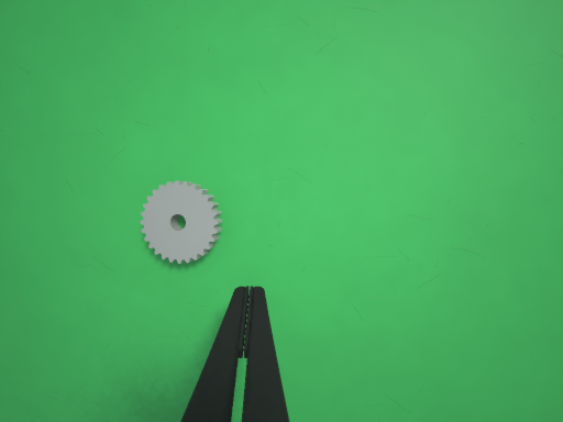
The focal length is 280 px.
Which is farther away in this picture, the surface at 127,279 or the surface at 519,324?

the surface at 127,279

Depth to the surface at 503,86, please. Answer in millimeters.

153 mm

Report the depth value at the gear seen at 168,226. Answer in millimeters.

179 mm

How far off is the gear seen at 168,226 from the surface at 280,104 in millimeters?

103 mm

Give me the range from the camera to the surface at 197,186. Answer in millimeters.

178 mm

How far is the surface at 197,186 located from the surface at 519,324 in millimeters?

203 mm

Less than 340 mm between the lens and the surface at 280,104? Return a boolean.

true

